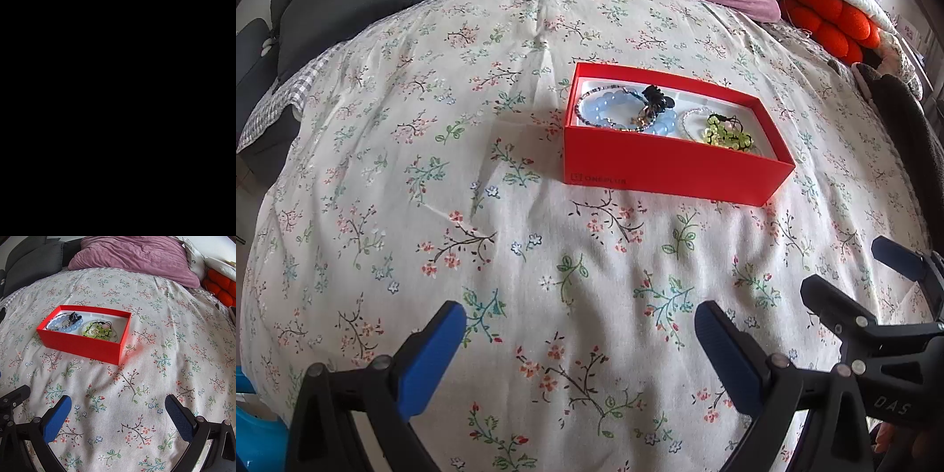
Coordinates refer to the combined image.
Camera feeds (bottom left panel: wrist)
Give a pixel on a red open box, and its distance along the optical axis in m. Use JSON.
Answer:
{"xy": [81, 345], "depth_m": 0.184}

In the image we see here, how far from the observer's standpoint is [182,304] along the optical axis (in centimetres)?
33.6

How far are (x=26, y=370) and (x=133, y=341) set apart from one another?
0.251 m

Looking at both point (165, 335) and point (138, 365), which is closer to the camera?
point (138, 365)

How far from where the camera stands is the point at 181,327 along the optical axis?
278 millimetres

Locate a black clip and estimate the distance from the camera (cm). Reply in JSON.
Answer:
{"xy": [74, 317], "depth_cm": 20.9}

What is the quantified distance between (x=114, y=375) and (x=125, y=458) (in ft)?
0.463

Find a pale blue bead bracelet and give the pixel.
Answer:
[58,322]

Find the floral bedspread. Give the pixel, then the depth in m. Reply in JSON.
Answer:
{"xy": [154, 372], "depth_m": 0.197}

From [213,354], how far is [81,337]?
32.8 cm

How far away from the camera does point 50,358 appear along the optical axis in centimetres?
20.5

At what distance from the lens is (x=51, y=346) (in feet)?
0.706

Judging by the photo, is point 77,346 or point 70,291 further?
point 70,291

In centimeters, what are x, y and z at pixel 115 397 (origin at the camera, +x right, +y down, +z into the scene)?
(-0.4, 6.9, 17.1)

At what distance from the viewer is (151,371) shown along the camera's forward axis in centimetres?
19.8

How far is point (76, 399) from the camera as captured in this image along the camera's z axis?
0.169 meters

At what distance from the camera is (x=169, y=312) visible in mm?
309

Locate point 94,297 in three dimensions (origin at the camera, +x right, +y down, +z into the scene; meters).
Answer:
(-0.078, -0.188, 0.333)

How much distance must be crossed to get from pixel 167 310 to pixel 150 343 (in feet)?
0.540

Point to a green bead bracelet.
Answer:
(96, 331)

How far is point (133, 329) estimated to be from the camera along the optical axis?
26.3 centimetres

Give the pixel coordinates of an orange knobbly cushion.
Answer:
(226, 287)

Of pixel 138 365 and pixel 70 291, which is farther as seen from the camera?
pixel 70 291
